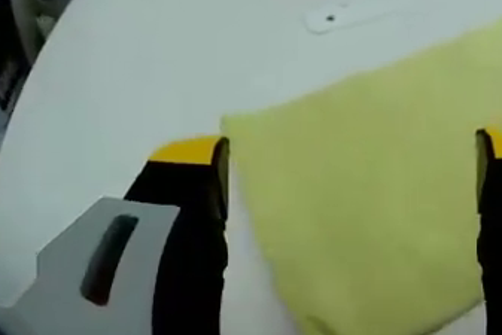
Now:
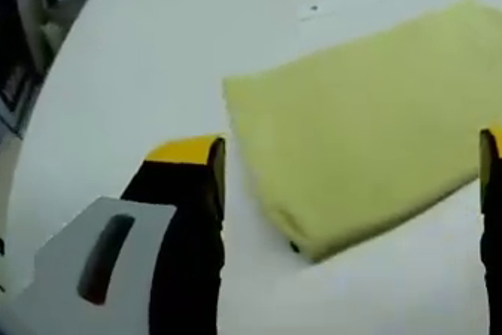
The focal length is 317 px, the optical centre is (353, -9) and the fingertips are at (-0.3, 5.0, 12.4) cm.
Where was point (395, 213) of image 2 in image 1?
[433, 322]
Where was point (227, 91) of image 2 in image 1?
[227, 129]
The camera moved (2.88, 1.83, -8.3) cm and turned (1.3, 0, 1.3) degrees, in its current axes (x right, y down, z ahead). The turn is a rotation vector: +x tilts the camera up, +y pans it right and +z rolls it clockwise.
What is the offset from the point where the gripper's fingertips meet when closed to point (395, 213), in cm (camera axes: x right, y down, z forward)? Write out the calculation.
Same point in image 1: (433, 322)
Lens distortion: too large to triangulate
Depth by eye ≈ 18.2 cm
Right of the camera ≈ 2.9 cm
Down from the camera ≈ 15.7 cm
From the fingertips = (right, down, depth) − fingertips = (2.9, 15.7, 18.2) − (-0.3, 5.0, 12.4) = (3.2, 10.7, 5.8) cm
Between the fingers? no
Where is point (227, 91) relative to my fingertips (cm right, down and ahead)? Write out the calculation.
Same point in image 1: (227, 129)
Lens distortion: too large to triangulate
Depth by eye ≈ 31.0 cm
Right of the camera ≈ -13.6 cm
Down from the camera ≈ 10.8 cm
From the fingertips = (right, down, depth) − fingertips = (-13.6, 10.8, 31.0) − (-0.3, 5.0, 12.4) = (-13.3, 5.8, 18.6) cm
Between the fingers? no
